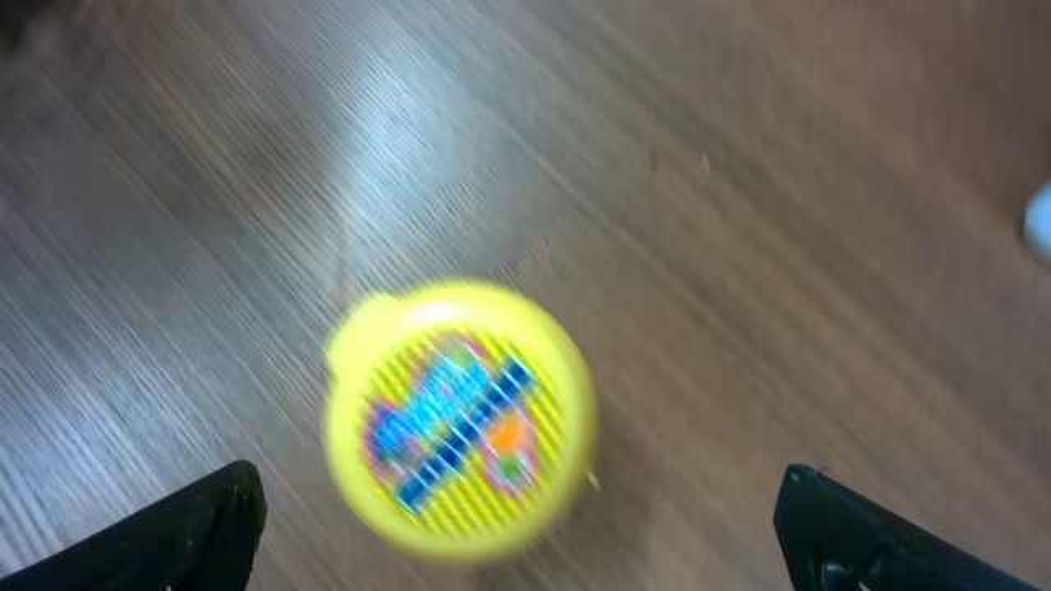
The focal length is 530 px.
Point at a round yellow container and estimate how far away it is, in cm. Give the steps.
Pixel: (462, 424)
Edges: (461, 283), (461, 560)
Span in the image = 560 - 283 = 277 px
True span ≈ 5.3 cm
Distance from the camera = focal length × true span / span in the image = 530 × 5.3 / 277 = 10.1 cm
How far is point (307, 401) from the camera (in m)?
0.195
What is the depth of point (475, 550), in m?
0.098
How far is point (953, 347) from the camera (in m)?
0.194
